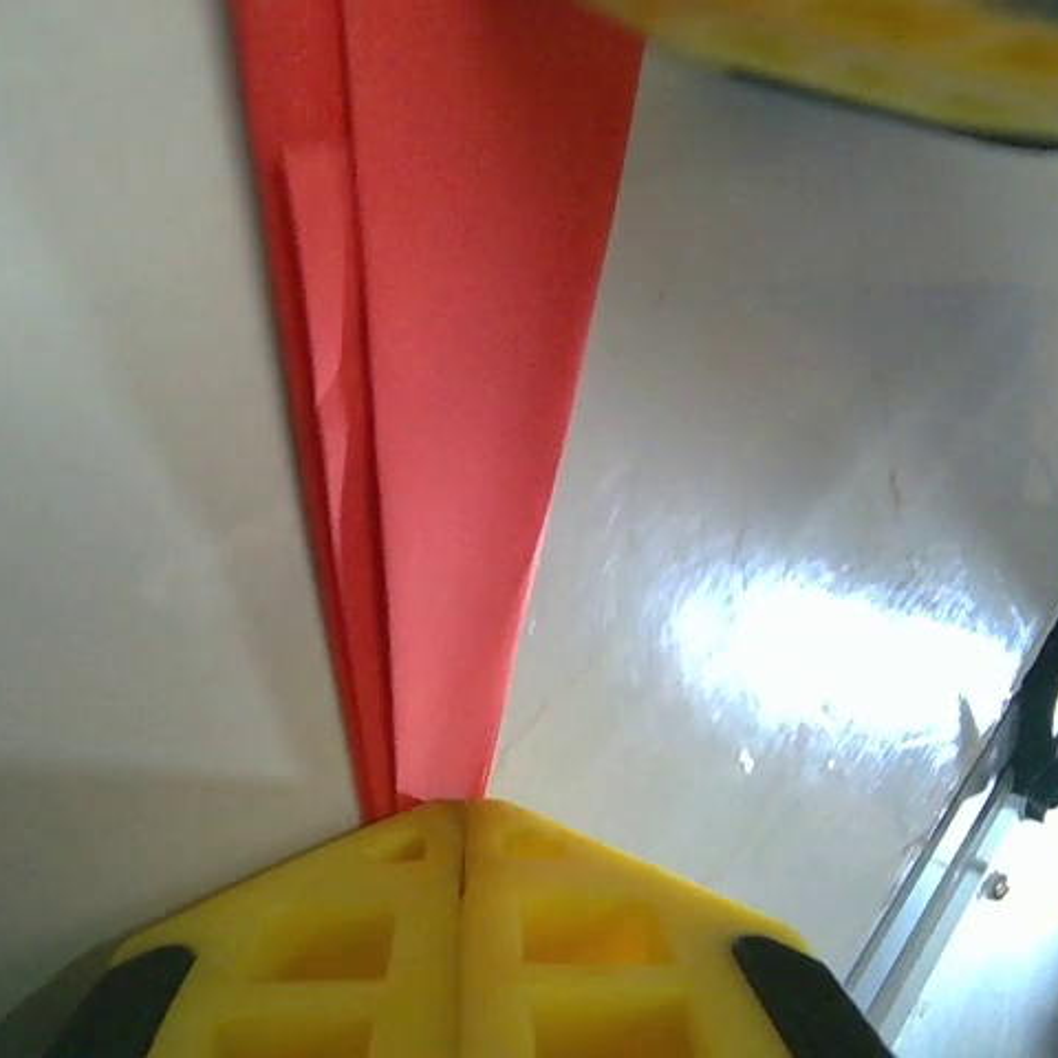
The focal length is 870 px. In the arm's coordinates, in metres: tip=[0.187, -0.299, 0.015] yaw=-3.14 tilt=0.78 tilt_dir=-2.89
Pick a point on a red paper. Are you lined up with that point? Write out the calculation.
Red paper: pixel (435, 236)
Going straight down, the gripper lands at: (446, 839)
Offset right in the picture ≈ -0.003 m
Offset up in the picture ≈ 0.063 m
Picture right, in the arm's axes = (cos(yaw), sin(yaw)) = (cos(-3.14), sin(-3.14)) = (-1.000, -0.002)
Picture up, in the arm's axes = (-sin(yaw), cos(yaw)) = (0.002, -1.000)
Move = offset right × picture right + offset up × picture up = -0.003 × (-1.000, -0.002) + 0.063 × (0.002, -1.000) = (0.003, -0.063) m
Goal = tip + move = (0.187, -0.299) + (0.003, -0.063) = (0.190, -0.362) m
Distance to move = √(0.003² + (-0.063)²) = 0.063 m
Lined up (within 0.02 m)? 0.063 ≥ 0.02, so no
